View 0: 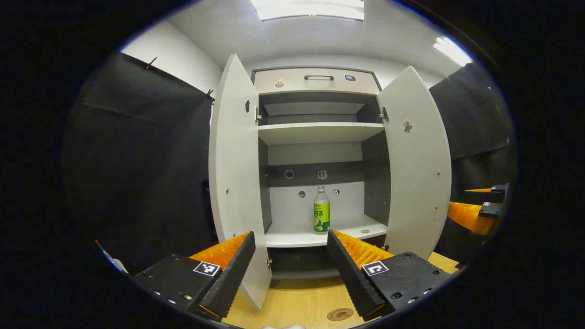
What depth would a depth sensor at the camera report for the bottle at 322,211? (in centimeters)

50.9 cm

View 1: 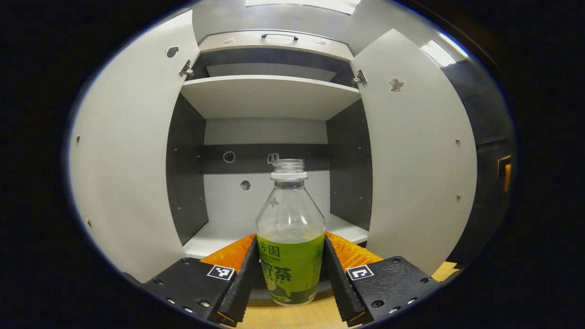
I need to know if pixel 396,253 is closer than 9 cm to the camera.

no

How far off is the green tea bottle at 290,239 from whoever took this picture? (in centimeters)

9.5 cm

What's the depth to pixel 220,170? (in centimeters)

49.6 cm

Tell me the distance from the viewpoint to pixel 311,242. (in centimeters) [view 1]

9.8 cm

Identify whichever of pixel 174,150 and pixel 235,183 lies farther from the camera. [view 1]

pixel 235,183

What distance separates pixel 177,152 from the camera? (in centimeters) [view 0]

74.1 cm

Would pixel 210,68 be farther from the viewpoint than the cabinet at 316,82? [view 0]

yes

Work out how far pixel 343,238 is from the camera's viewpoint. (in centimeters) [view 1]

11.7 cm

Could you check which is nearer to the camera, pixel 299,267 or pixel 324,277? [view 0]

pixel 324,277

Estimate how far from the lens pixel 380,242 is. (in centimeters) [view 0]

48.0 cm

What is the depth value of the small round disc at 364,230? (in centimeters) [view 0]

49.1 cm

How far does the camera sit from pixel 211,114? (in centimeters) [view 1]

44.7 cm

